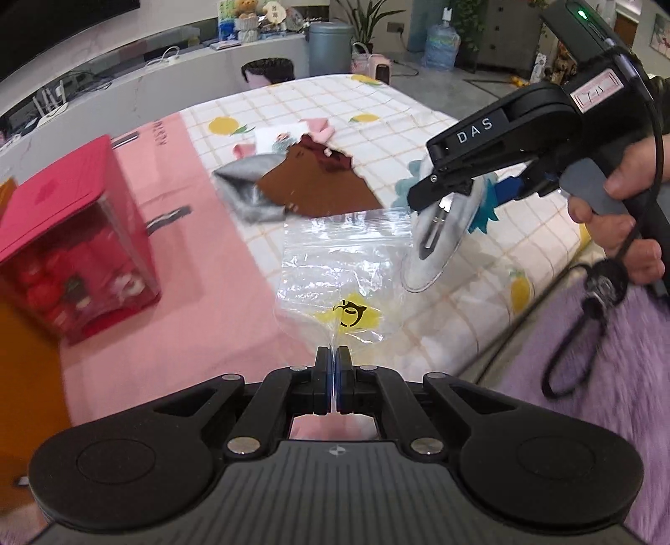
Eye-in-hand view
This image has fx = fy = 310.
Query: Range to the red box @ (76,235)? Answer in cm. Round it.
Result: Approximately 16 cm
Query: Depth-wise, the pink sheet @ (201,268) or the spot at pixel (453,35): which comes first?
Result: The pink sheet @ (201,268)
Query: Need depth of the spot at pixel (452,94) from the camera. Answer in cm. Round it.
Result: Approximately 163 cm
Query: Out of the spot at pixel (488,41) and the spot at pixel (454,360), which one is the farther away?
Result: The spot at pixel (488,41)
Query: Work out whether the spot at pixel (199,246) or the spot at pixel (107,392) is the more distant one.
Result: The spot at pixel (199,246)
